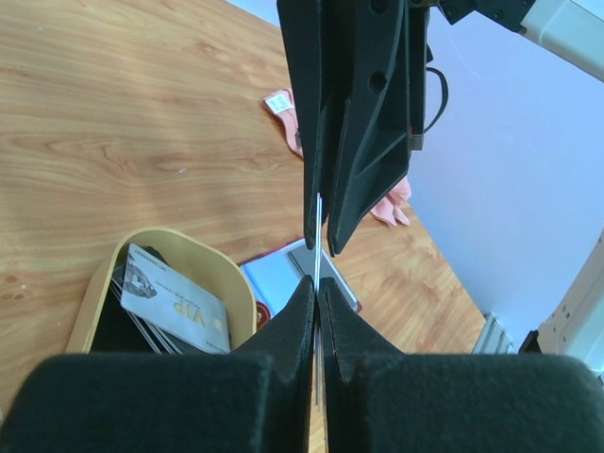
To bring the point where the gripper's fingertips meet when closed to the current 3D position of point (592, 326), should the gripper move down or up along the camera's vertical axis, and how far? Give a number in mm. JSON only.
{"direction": "down", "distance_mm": 80}

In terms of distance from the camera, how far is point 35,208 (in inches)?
10.42

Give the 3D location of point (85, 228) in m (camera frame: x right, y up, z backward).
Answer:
(-0.146, -0.002, -0.281)

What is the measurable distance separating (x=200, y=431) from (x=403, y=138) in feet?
0.695

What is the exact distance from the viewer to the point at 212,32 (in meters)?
0.595

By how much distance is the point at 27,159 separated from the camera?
0.918 feet

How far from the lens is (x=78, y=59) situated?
36.8 cm

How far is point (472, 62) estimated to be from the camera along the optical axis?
0.750 m

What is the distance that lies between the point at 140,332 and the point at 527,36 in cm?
29.9

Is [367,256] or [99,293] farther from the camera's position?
[367,256]

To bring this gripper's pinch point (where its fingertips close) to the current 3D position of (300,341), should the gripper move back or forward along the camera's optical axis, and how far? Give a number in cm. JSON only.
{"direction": "back", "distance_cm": 6.6}

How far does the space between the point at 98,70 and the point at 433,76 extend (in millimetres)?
624

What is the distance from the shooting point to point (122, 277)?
0.768 feet

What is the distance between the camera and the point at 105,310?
22.9 centimetres

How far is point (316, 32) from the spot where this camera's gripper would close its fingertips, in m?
0.118

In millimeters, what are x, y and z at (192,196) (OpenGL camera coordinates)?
(-99, 27, -374)

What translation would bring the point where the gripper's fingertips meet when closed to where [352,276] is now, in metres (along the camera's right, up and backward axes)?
(0.055, -0.041, -0.347)

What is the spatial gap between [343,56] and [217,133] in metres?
0.282

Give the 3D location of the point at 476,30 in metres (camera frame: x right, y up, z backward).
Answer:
(0.323, 0.363, -0.737)

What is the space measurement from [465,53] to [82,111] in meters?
0.682

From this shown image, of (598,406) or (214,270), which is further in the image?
(214,270)

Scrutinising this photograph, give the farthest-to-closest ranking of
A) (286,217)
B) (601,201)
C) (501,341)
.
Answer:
(501,341) → (601,201) → (286,217)

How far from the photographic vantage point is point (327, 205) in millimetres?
209

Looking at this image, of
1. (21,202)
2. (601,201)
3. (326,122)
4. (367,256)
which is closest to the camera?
(326,122)

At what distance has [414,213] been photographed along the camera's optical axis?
0.799 meters

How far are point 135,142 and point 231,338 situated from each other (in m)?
0.194
